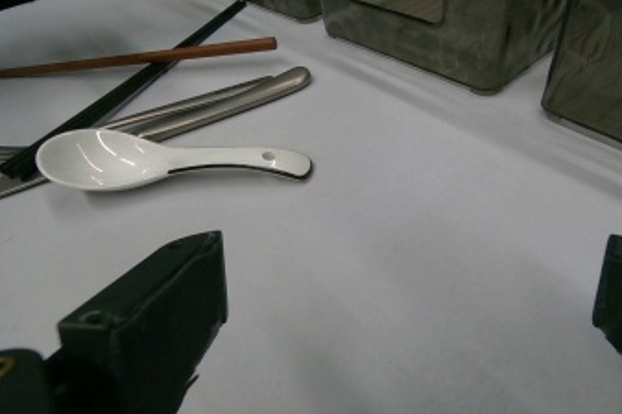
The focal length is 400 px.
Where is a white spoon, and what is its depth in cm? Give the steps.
Location: (93, 159)
Edge pixels: (37, 159), (309, 159)
Span in the image = 309 - 37 = 272 px
Actual span ≈ 13.0 cm
Distance from the camera = focal length × actual span / span in the image = 400 × 13.0 / 272 = 19.1 cm
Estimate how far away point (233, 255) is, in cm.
16.8
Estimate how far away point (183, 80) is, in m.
0.28
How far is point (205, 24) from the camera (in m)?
0.33
